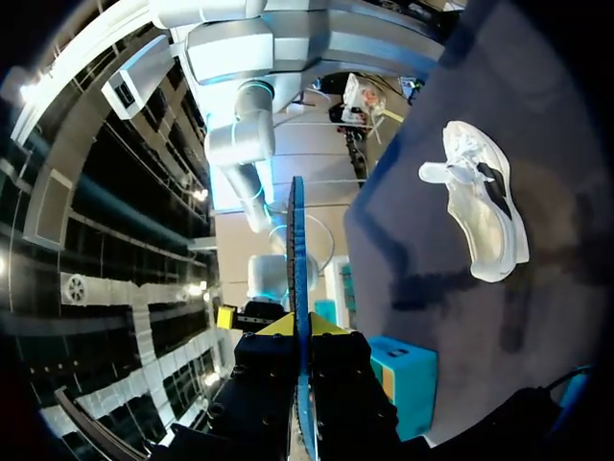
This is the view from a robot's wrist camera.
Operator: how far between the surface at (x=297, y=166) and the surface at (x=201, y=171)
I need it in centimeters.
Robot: 463.4 centimeters
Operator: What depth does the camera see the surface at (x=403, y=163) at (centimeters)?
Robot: 52.6 centimeters
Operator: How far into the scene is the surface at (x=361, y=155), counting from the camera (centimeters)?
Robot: 251.2 centimeters
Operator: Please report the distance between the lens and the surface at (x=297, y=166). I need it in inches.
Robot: 100.5 inches
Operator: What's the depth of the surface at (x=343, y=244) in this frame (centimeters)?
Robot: 230.8 centimeters
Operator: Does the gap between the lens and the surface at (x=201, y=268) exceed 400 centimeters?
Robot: Yep
